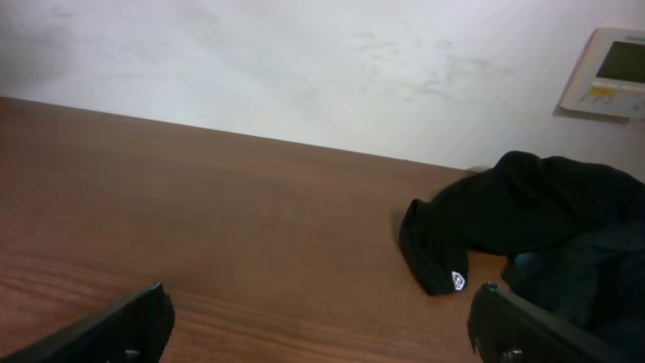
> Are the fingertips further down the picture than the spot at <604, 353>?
no
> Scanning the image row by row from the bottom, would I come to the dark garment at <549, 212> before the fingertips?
no
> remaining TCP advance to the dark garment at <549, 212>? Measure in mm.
~266 mm
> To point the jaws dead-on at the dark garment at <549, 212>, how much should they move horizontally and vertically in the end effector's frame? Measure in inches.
right 10.7 in, then down 4.9 in
